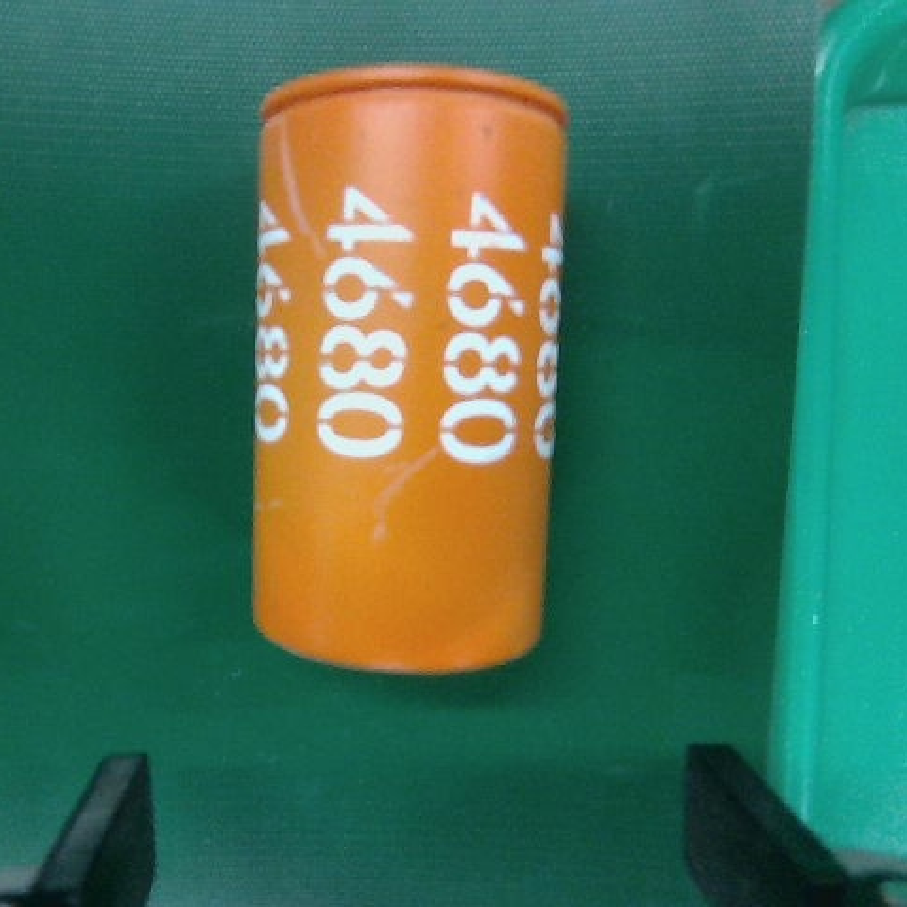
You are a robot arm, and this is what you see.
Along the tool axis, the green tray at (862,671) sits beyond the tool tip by 7.1 centimetres.
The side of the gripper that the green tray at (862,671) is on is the right.
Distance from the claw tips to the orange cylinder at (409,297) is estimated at 8.8 centimetres.
